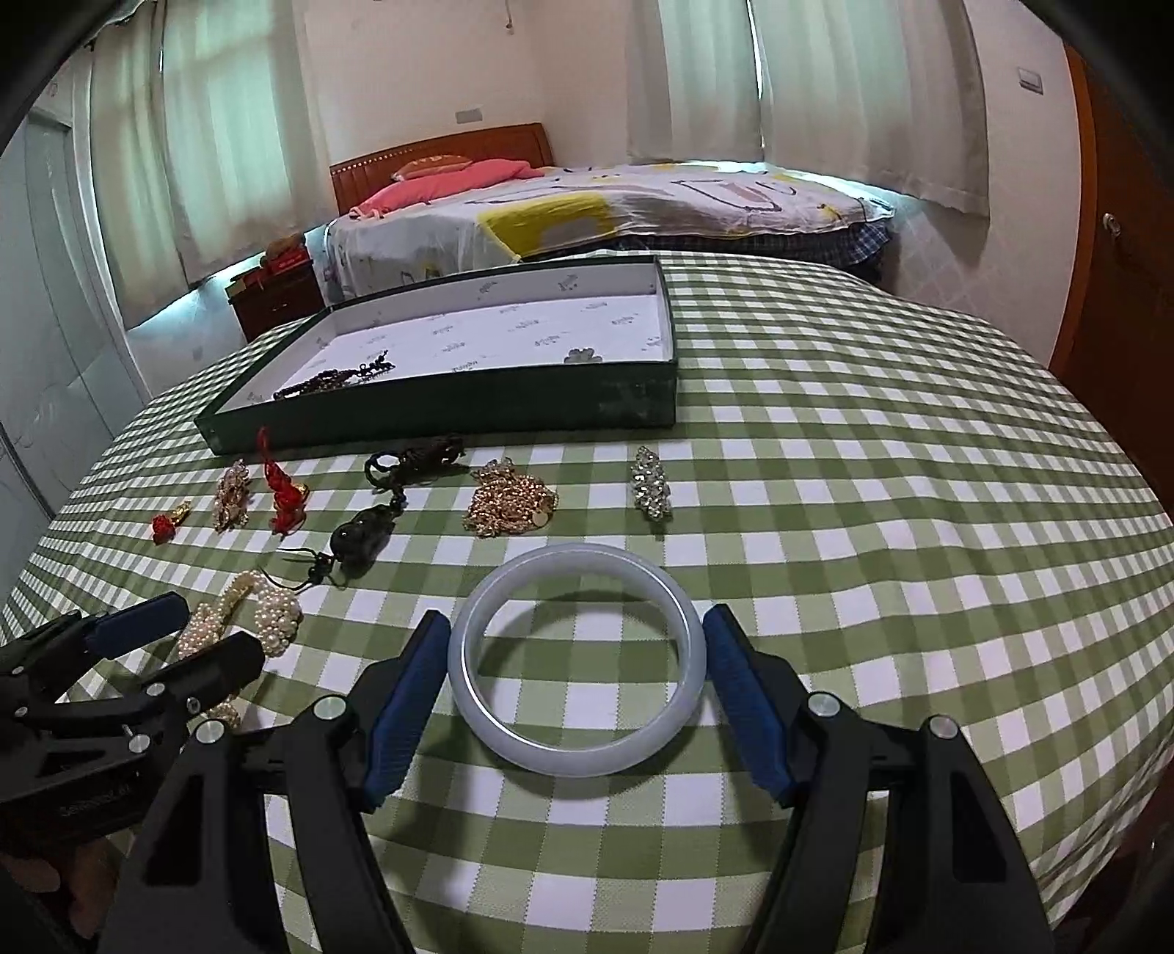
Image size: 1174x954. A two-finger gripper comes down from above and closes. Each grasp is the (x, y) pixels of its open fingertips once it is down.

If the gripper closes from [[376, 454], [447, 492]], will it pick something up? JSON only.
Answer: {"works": false, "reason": "blocked"}

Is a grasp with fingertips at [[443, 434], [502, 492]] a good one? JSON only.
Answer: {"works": false, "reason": "blocked"}

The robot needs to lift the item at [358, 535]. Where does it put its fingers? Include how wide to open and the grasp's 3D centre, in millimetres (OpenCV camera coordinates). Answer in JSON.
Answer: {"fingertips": [[360, 476], [421, 503]], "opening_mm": 50, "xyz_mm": [-86, -7, 198]}

